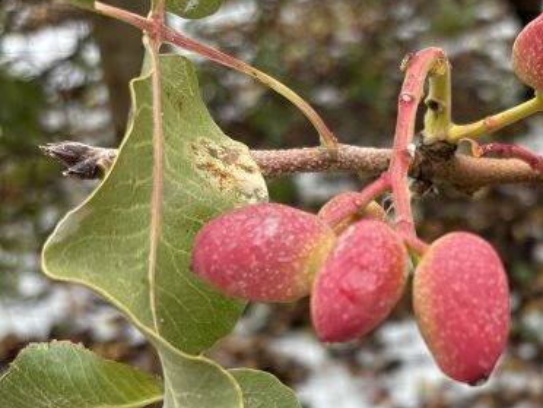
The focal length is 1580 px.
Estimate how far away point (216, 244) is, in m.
0.224
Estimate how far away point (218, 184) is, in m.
0.242
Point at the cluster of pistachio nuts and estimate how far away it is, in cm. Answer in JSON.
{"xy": [467, 263], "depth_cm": 22.2}
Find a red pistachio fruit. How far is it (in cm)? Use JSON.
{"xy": [463, 306], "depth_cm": 22.0}
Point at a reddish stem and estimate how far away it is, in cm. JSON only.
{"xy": [407, 132], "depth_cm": 23.7}
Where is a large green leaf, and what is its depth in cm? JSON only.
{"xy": [167, 288], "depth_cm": 23.5}
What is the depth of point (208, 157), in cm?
24.2
